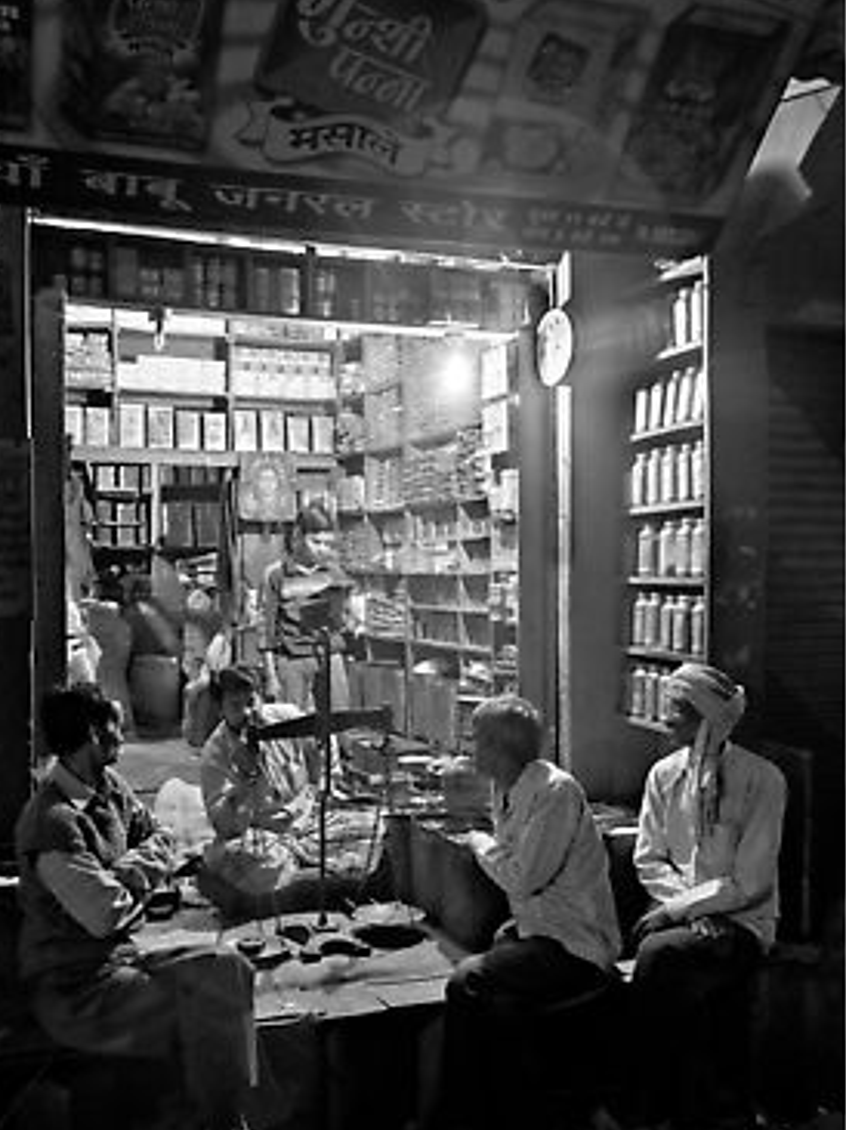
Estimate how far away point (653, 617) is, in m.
5.43
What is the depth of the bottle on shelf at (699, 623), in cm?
501.2
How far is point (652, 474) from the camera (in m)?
5.45
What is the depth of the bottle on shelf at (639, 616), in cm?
559.0
